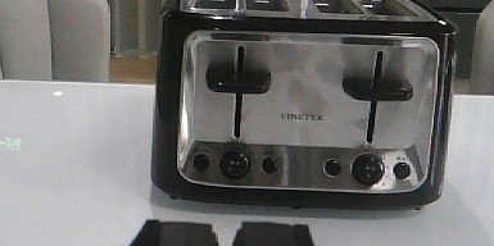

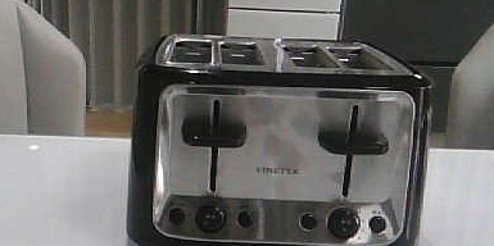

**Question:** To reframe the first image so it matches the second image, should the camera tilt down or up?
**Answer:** up

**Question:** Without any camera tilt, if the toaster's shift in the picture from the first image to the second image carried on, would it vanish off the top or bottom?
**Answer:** bottom

